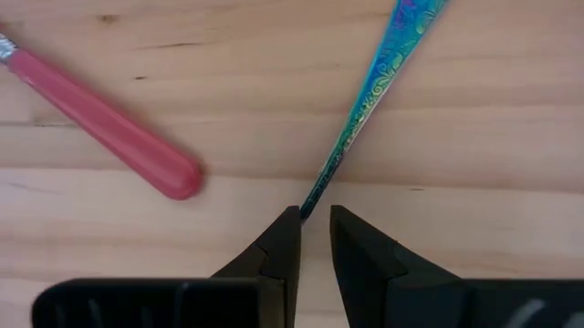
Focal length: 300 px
To reach the blue patterned utensil handle located at (414, 14) starting at the red handle located at (165, 167), which would be the wrong way to move in the image, right or left? -> left
To separate the red handle located at (165, 167) from the gripper, is it good advice to move the red handle located at (165, 167) toward the camera image's right? -> no
Ranked by vertical place in the image, with rank 1 nearest the top edge, which of the red handle located at (165, 167) or the blue patterned utensil handle located at (414, 14) has the higher-numbered rank? -> the red handle
Which of the red handle located at (165, 167) or the blue patterned utensil handle located at (414, 14) leaves more empty space between itself and the bottom of the image? -> the blue patterned utensil handle
